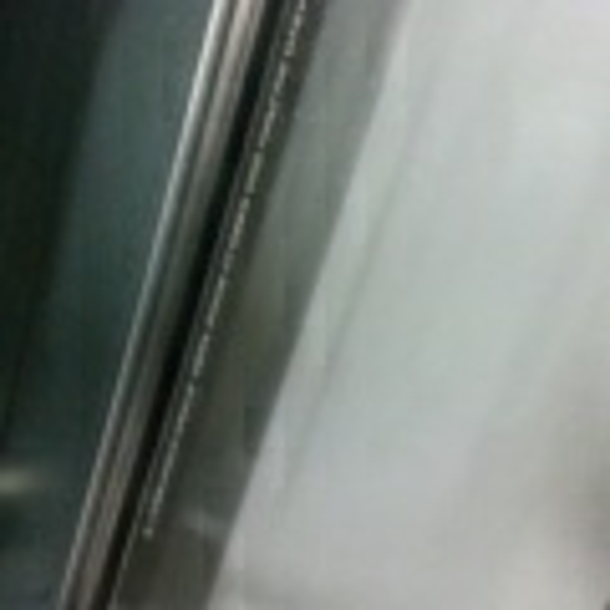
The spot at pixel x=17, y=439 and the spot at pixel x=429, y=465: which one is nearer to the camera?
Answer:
spot at pixel x=429, y=465
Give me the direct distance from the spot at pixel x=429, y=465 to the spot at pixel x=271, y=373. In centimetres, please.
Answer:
5.7
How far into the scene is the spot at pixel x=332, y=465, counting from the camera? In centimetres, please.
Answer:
22.5
